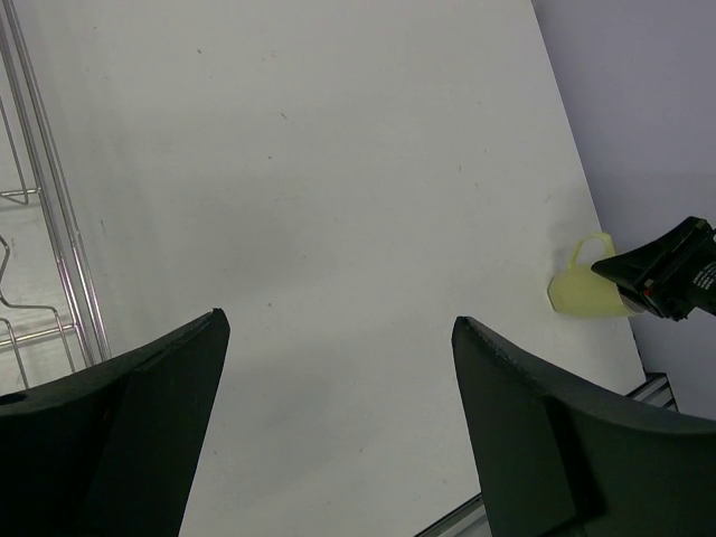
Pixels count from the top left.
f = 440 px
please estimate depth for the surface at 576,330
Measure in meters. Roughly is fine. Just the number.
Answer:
0.66
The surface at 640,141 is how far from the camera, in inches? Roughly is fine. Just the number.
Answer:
28
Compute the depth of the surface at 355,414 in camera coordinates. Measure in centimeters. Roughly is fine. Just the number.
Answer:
46
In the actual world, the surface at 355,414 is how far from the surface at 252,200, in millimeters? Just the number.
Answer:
247
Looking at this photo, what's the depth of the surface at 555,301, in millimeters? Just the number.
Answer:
639
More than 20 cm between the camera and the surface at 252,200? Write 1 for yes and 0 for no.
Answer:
1
